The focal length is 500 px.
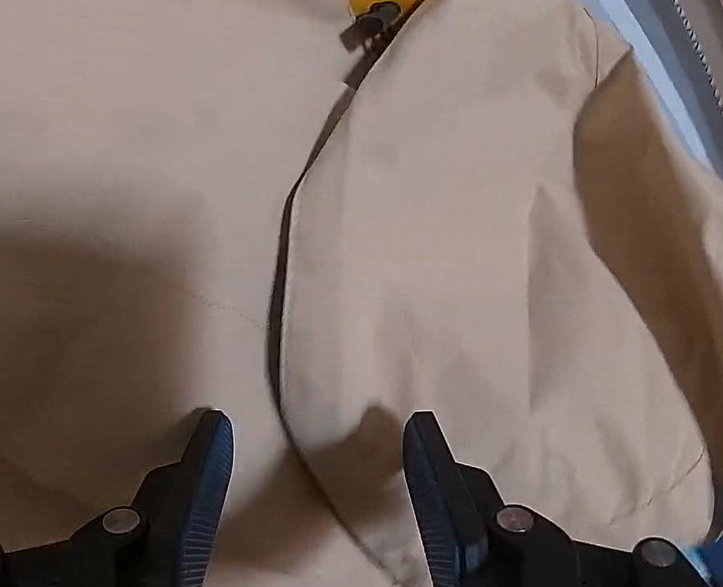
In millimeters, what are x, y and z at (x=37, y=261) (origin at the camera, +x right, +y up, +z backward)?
(-79, 8, -105)

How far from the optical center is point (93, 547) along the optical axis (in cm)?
6.5

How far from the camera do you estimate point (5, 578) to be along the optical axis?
57 millimetres

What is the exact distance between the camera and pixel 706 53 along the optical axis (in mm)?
866

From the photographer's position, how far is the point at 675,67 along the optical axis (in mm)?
685

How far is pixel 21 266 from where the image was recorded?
103 millimetres

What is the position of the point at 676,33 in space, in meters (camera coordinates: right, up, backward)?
(0.630, 0.503, -0.751)

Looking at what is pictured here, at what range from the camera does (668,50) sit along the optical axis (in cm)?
67.3

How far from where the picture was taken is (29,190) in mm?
103

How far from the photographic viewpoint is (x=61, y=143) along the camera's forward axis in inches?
4.27

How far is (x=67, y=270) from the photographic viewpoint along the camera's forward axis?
0.361 ft

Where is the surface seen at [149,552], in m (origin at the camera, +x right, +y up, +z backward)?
(-0.034, -0.043, -0.069)
